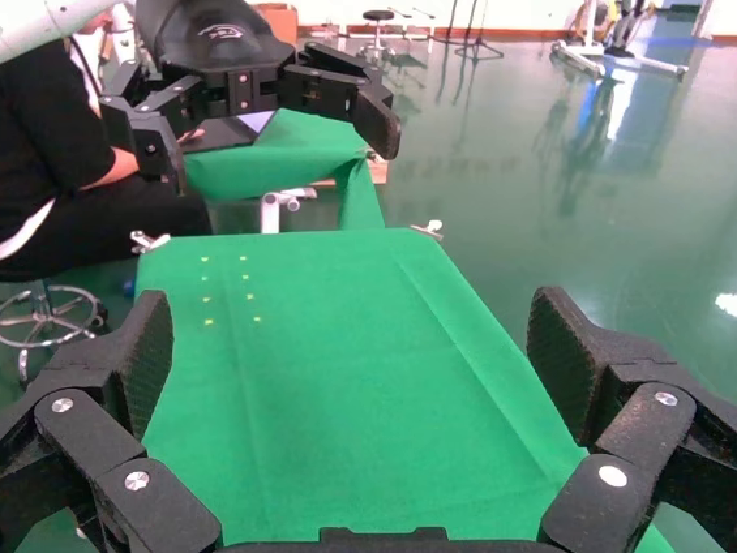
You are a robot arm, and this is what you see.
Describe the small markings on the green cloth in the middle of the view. There are small yellowish marks arranged in two columns on the left side of the cloth.
Is point (672, 321) or the bare cloth located at (334, 371) the nearer one? Use a full sentence. For point (672, 321) versus the bare cloth located at (334, 371), closer to the camera is the bare cloth located at (334, 371).
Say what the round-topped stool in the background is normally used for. Sitting on
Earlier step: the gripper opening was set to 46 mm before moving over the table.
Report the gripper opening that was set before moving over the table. The gripper opening was set to 46 mm.
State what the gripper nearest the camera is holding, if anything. The gripper is open and isn't holding anything.
What is the true 3D distance from point (163, 459) to the bare cloth located at (334, 371)? No need to be exact. Use a full sentence. distance from point (163, 459) to the bare cloth located at (334, 371) is roughly 0.3 meters
